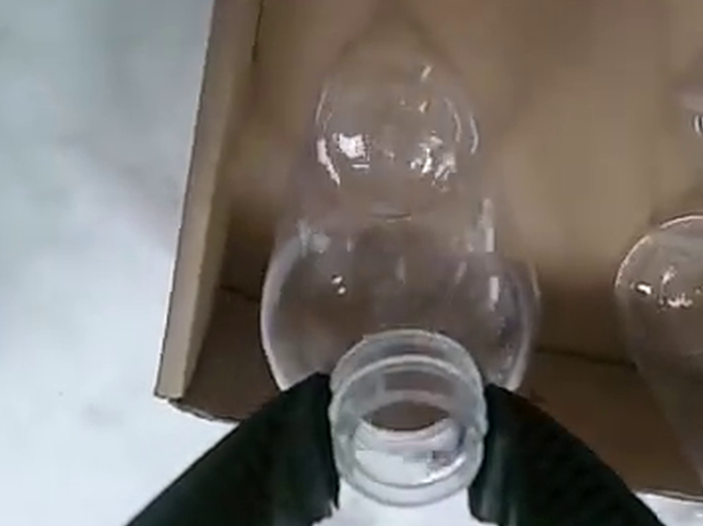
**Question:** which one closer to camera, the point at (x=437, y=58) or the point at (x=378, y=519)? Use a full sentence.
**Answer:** In this photo, of the point at (x=437, y=58) and the point at (x=378, y=519), the one closer to the camera is the point at (x=437, y=58).

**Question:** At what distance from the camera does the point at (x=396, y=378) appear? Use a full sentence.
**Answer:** Seen from the camera, the point at (x=396, y=378) lies at a depth of 5.1 inches.

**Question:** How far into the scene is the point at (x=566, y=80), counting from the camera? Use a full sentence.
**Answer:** The point at (x=566, y=80) sits 7.9 inches from the camera.

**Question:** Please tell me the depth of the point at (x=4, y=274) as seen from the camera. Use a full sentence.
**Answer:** The point at (x=4, y=274) sits 8.5 inches from the camera.

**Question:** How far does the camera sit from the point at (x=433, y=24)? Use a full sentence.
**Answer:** The estimated depth of the point at (x=433, y=24) from the camera is 7.7 inches.

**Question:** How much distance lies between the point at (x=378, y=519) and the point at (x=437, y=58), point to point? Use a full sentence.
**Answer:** The point at (x=378, y=519) and the point at (x=437, y=58) are 4.9 inches apart.

